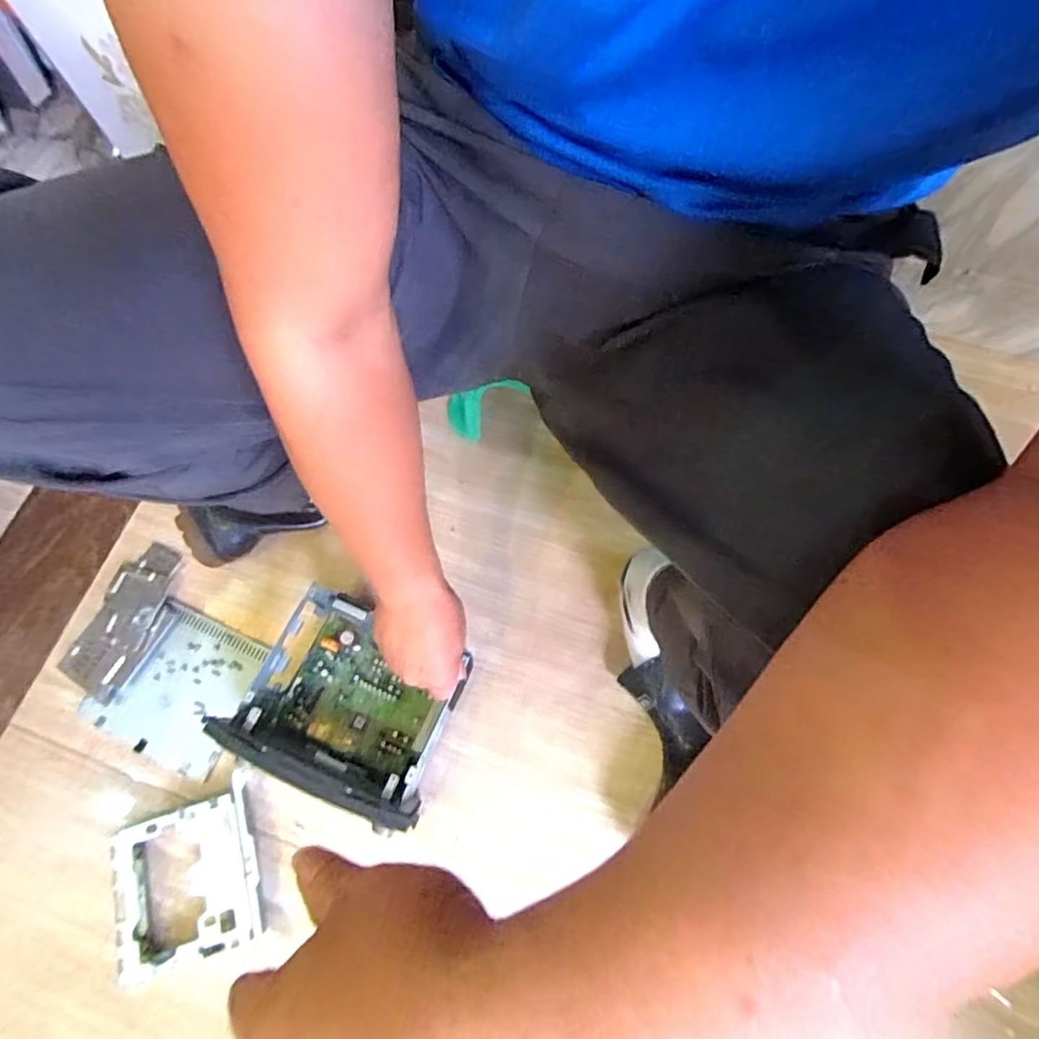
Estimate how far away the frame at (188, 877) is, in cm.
56.5
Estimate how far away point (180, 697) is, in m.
0.631
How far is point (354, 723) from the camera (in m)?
0.507
